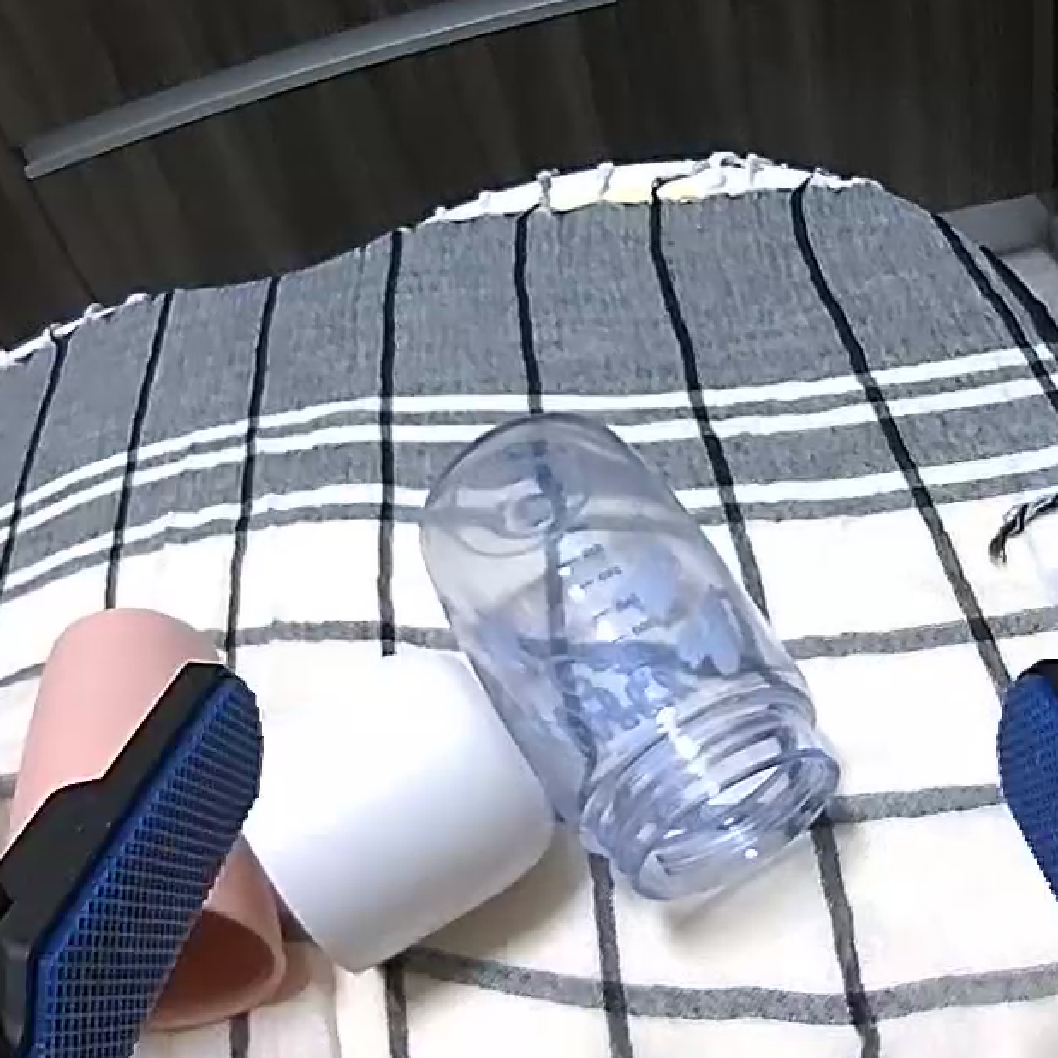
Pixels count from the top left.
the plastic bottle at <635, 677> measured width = 6.3 centimeters
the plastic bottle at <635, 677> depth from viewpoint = 22.9 centimeters
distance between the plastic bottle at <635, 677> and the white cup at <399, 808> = 6.1 centimeters
